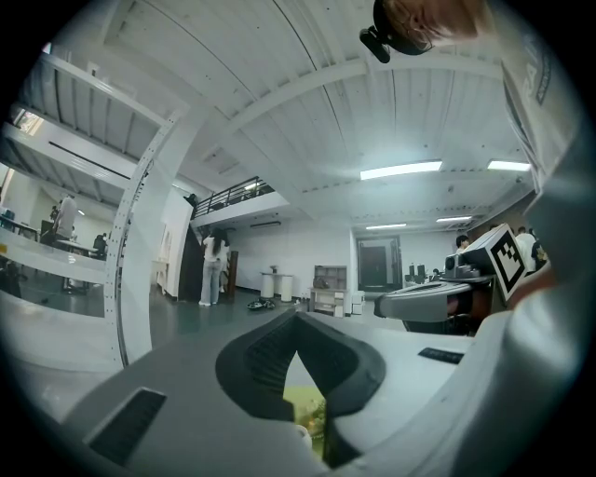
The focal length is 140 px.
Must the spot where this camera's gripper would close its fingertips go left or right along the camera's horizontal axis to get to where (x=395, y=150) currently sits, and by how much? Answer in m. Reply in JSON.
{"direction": "right", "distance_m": 1.464}

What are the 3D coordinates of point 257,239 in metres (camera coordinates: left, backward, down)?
(1.464, -4.976, 0.085)

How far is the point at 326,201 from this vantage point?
11.293ft

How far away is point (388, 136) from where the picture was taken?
1.478 m

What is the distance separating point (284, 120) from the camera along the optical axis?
1465 mm

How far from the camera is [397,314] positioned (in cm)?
12.4

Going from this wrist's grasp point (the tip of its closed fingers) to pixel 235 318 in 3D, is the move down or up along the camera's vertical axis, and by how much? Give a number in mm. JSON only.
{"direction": "down", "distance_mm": 1307}

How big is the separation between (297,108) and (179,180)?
7221 millimetres

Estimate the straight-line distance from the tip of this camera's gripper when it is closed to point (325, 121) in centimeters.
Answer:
202.9

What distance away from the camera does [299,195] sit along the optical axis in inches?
123.67

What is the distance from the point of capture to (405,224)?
388.0 centimetres

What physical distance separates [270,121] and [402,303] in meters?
2.105

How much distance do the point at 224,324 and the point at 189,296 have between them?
1.935m

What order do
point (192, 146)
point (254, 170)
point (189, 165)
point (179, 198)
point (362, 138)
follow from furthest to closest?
point (189, 165), point (192, 146), point (179, 198), point (254, 170), point (362, 138)

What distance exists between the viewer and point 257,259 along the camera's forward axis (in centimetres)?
476.8

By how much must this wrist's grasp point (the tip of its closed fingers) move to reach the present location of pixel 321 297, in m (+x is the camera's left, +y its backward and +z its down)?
(-0.632, -3.477, 1.568)

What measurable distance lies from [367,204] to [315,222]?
1.580m

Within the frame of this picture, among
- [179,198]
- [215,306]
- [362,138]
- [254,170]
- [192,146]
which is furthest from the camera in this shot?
[192,146]

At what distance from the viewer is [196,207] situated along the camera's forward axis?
6.215 meters

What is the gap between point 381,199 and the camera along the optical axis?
3.112 metres

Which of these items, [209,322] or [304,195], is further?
[304,195]

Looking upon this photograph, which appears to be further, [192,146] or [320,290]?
[192,146]

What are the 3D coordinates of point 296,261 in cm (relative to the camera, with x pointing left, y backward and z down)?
(4.1, -416.3, 71.3)

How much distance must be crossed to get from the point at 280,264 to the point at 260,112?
151.48 inches

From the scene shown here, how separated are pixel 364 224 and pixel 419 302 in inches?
185.27

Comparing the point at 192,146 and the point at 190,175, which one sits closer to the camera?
the point at 192,146

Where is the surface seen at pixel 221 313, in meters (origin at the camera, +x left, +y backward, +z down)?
(1.377, -2.164, 1.366)
